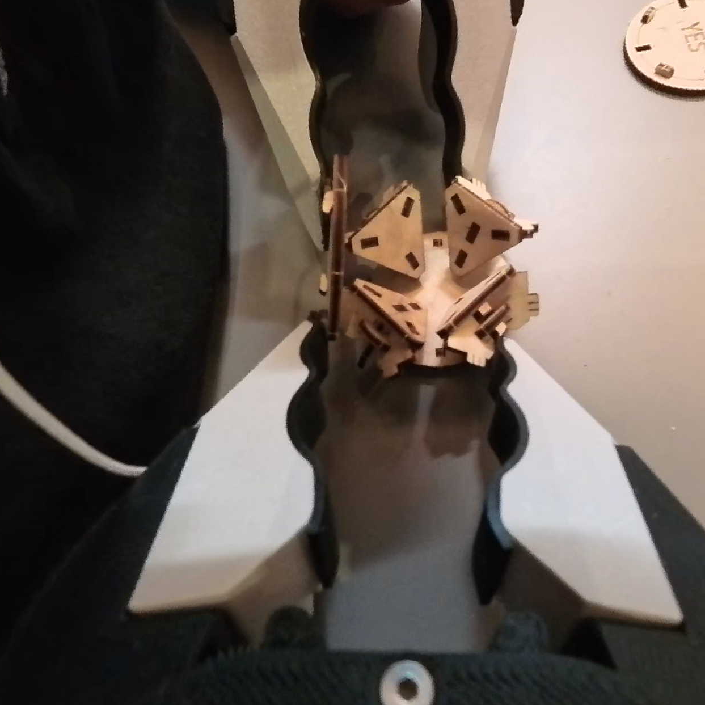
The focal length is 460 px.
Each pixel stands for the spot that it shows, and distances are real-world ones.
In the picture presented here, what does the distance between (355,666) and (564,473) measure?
0.05m

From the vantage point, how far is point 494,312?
5.21 inches

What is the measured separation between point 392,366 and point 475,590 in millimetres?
72

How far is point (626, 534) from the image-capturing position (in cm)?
6.5

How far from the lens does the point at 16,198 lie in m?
0.12

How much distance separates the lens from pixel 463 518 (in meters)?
0.14

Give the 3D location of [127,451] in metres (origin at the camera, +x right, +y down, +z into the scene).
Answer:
(-0.066, 0.030, 0.145)

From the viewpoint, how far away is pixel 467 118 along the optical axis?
0.14 meters

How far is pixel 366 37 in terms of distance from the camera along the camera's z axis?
0.22 metres

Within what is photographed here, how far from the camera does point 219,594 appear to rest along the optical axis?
0.06 meters

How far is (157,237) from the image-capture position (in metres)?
0.17

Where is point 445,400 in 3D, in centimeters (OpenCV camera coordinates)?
(3.3, 1.7, 15.3)

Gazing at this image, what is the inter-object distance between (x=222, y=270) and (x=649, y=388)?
0.541 feet

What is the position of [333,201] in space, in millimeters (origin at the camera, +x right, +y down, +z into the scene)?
(-4, -41, 131)

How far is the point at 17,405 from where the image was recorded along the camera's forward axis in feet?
0.38
